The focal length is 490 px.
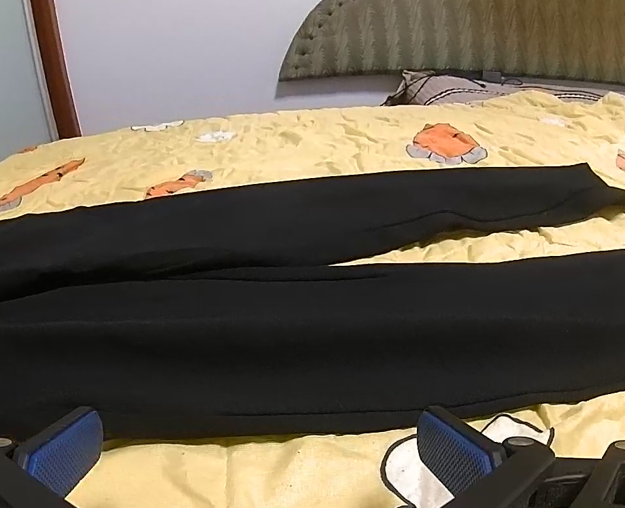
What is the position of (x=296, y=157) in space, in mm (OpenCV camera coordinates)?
(-14, -93, 464)

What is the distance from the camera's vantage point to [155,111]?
4.980 feet

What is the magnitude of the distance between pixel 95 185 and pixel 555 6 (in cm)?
139.7

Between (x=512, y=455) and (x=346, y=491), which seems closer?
(x=512, y=455)

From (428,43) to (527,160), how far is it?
1.065 meters

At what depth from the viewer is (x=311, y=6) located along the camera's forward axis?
1.344 metres

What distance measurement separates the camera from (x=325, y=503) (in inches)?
6.39

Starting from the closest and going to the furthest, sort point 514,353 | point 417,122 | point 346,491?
point 346,491, point 514,353, point 417,122

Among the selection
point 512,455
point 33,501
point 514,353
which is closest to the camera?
point 33,501

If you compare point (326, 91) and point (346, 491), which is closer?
point (346, 491)

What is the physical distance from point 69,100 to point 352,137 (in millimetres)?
1364

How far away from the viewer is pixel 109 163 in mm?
543

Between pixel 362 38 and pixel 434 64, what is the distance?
0.223 m

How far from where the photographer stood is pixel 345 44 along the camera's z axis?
1352 mm

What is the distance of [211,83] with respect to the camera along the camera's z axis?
4.809ft

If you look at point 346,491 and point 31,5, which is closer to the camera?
point 346,491

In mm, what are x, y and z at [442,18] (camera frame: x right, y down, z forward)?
(392, -695, 1282)

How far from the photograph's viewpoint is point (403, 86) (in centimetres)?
131.9

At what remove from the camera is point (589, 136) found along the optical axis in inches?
19.89

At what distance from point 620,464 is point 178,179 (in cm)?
43.3

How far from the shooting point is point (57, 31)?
138.5 centimetres

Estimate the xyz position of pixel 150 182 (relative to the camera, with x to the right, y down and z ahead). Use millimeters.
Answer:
(-153, -70, 444)

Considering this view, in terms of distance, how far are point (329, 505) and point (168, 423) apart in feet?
0.246
